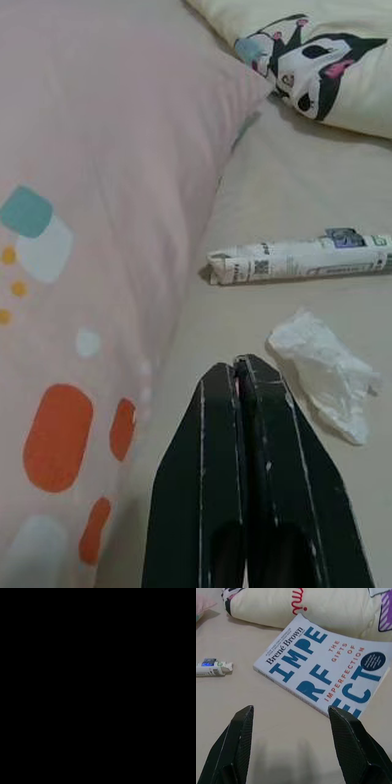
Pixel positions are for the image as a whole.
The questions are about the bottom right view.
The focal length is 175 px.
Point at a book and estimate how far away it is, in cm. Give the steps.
Position in the image: (324, 664)
Endpoints: (283, 629), (377, 688)
Span in the image = √((377 − 283)² + (688 − 629)²) = 111 px
Actual span ≈ 19.6 cm
Depth = focal length × actual span ÷ span in the image = 175 × 19.6 ÷ 111 = 30.9 cm
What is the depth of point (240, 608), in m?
0.38
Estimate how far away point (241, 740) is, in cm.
7.9
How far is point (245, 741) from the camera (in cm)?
8.6
